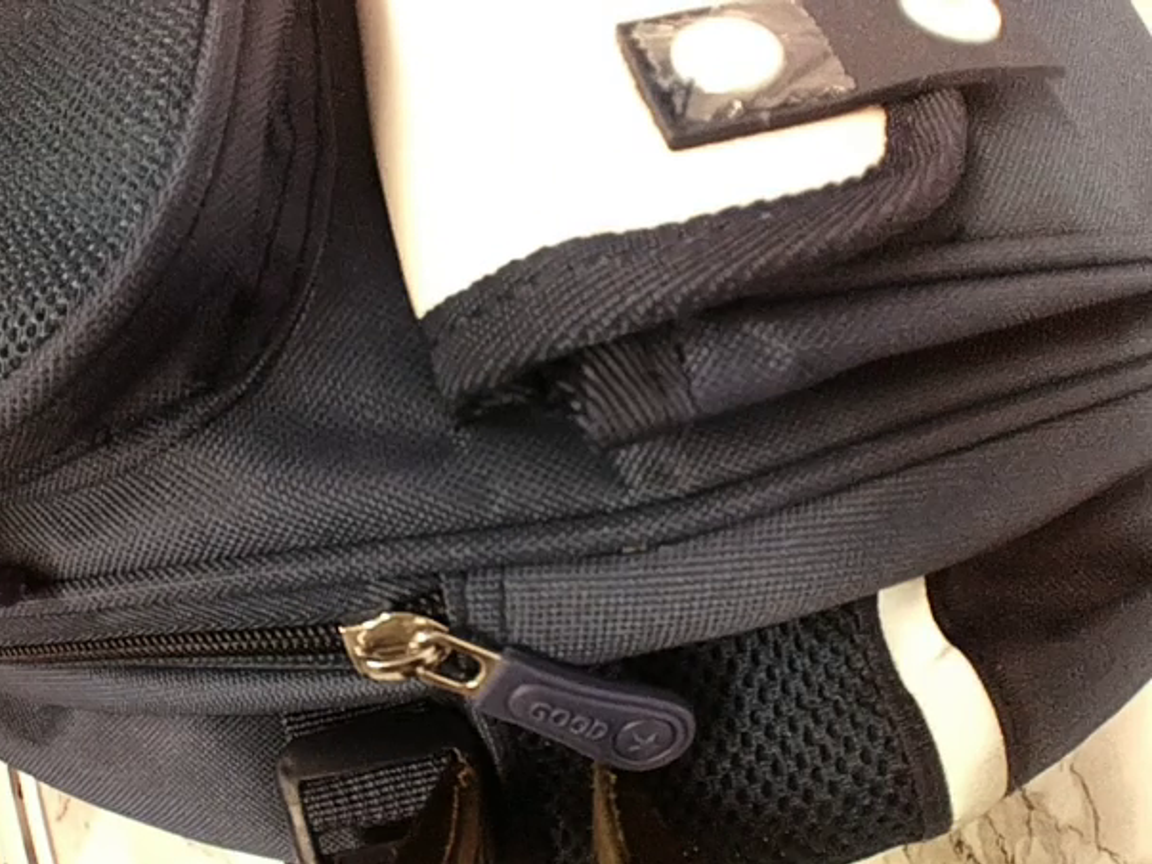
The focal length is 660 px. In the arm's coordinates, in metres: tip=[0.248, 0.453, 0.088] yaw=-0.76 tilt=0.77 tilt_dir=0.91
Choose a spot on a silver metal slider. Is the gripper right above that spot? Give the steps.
Silver metal slider: at (394, 647)
Spot straight below the gripper: (532, 787)
Gap right in the picture ~ -0.014 m
Gap up in the picture ~ 0.022 m
Picture right, in the arm's axes = (cos(yaw), sin(yaw)) = (cos(-0.76), sin(-0.76)) = (0.725, -0.689)
Picture up, in the arm's axes = (-sin(yaw), cos(yaw)) = (0.689, 0.725)
Move = gap right * picture right + gap up * picture up = -0.014 * (0.725, -0.689) + 0.022 * (0.689, 0.725) = (0.005, 0.026) m
Target = tip + move = (0.248, 0.453) + (0.005, 0.026) = (0.253, 0.479) m
Length of the move = sqrt(0.005**2 + 0.026**2) = 0.026 m
Lined up (within 0.02 m)? 0.026 >= 0.02, so no
